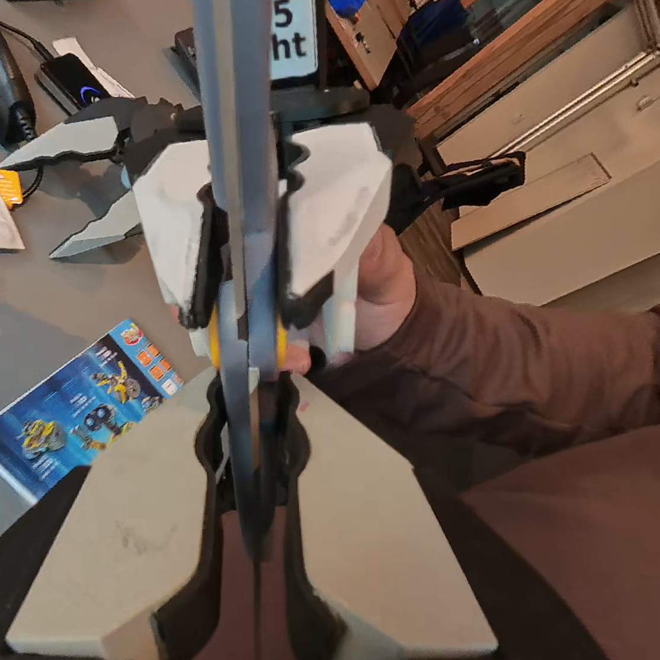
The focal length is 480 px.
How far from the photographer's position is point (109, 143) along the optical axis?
0.407 m

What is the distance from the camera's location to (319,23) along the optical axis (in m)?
0.205

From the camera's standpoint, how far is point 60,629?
0.054 metres

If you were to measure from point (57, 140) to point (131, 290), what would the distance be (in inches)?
5.17

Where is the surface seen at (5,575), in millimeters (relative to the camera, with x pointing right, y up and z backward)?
(-49, -37, -60)

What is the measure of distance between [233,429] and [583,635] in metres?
0.075

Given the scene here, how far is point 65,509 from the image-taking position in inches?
2.90

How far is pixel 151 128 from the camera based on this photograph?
0.391 meters

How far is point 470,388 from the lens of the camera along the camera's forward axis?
307mm

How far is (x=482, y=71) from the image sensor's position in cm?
317.1

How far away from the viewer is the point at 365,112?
7.27 inches

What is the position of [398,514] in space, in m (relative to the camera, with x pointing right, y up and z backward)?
(0.012, -0.033, -0.082)

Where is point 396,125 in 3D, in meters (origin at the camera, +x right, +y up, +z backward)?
(0.018, 0.058, -0.163)

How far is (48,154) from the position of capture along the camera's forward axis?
0.385 m
